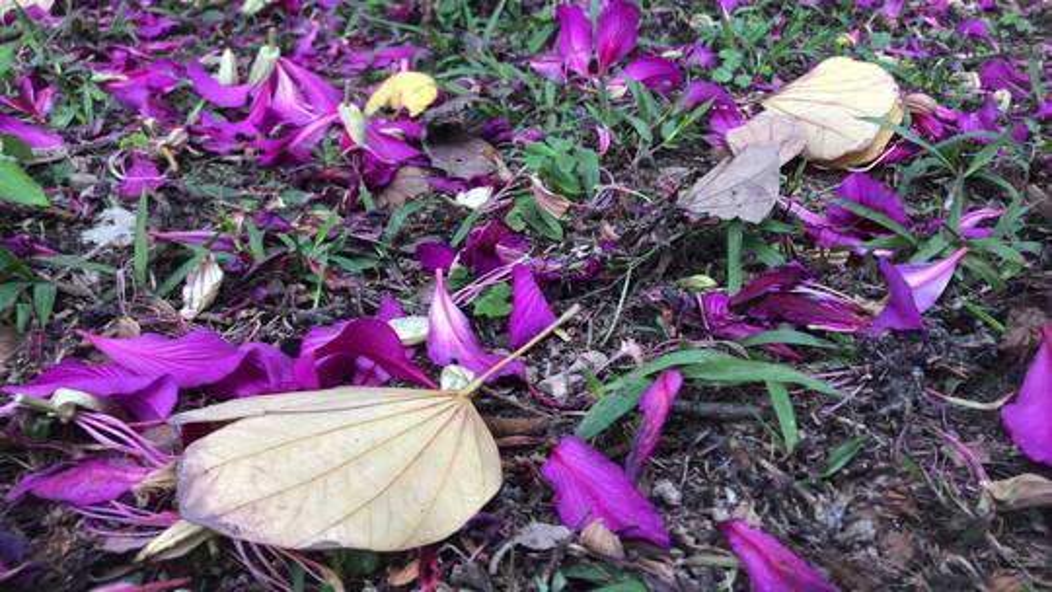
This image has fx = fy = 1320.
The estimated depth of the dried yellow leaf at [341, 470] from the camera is 364 millimeters.
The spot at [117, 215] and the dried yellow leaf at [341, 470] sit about 200 millimeters from each other.
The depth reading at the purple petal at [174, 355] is 421 millimeters.
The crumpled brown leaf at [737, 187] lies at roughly 463 millimeters from the camera.
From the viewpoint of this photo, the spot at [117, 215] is 513 millimeters away.
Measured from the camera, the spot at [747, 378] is 408 millimeters away.
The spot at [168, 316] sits 462 millimeters from the camera.
